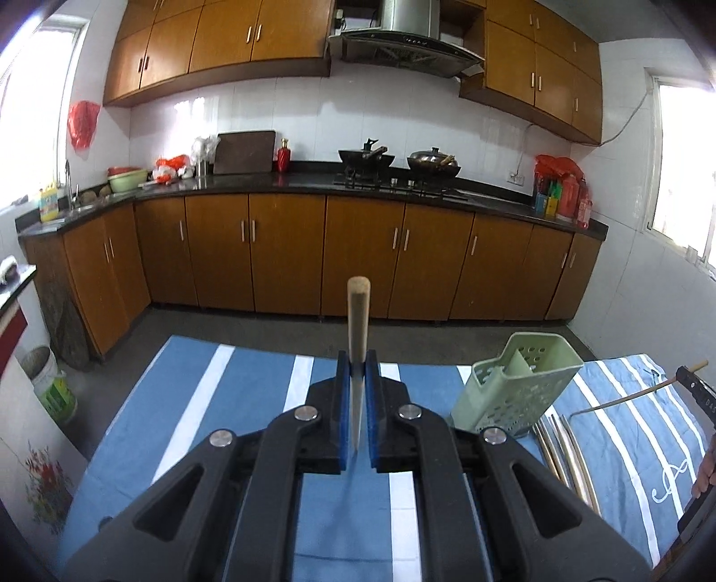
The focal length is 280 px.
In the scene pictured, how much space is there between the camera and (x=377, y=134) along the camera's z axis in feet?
5.184

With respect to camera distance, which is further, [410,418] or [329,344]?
[329,344]

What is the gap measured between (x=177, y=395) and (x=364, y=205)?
1143mm

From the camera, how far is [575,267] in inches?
57.18

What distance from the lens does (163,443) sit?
0.234m

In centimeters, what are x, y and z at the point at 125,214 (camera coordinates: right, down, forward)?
(-129.7, -43.6, 108.9)

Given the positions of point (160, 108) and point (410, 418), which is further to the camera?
point (160, 108)

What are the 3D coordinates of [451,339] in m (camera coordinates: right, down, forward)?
(0.556, 0.275, 1.535)

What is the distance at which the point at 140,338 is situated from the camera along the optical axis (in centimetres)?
120.9

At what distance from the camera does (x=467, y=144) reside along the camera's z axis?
5.290 feet

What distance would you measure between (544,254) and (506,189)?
64.9 cm

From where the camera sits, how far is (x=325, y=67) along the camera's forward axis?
1203 mm

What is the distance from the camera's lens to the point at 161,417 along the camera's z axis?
0.870ft

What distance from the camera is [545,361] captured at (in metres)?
0.288

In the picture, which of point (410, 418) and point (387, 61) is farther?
point (387, 61)

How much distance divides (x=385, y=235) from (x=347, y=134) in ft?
2.630

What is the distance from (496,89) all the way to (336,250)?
4.449 ft

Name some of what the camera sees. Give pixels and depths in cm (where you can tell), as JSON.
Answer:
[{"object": "blue striped tablecloth", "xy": [224, 403], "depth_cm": 31.5}, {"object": "pale green perforated utensil holder", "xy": [515, 390], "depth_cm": 22.7}, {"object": "wooden chopstick", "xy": [358, 309]}]
